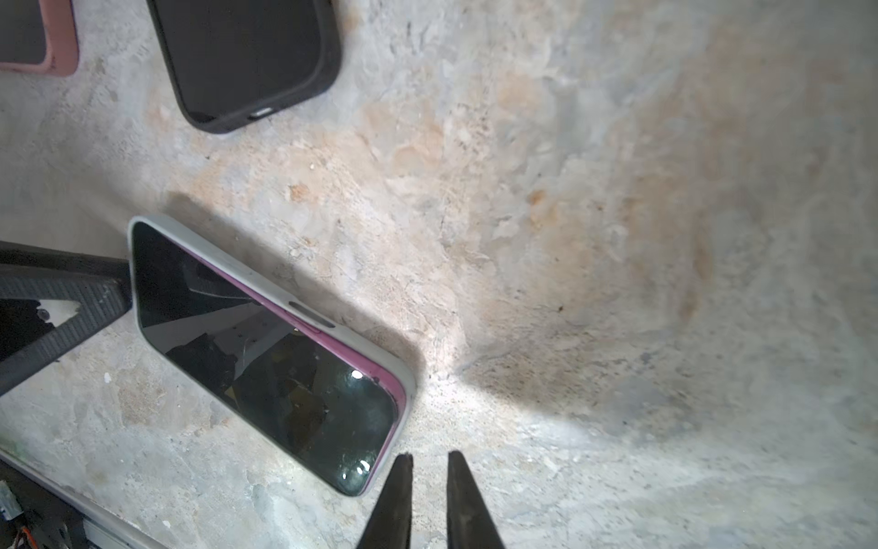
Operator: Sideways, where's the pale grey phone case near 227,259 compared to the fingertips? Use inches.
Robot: 3.3 inches to the left.
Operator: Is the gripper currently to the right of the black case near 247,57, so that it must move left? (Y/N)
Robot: Y.
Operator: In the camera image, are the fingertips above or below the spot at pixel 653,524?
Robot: Above.
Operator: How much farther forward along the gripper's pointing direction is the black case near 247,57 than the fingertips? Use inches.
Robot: Approx. 2.9 inches.
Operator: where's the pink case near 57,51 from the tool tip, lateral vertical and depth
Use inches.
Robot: 6.5 inches to the left, 4.7 inches up, 4.6 inches forward.
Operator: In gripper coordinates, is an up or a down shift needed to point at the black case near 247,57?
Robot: Up.
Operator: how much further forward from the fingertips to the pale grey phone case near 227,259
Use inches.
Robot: Approx. 2.6 inches.
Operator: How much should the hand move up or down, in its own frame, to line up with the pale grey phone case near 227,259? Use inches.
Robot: 1.6 inches up.
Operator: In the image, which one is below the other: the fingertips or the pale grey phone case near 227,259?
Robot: The fingertips.
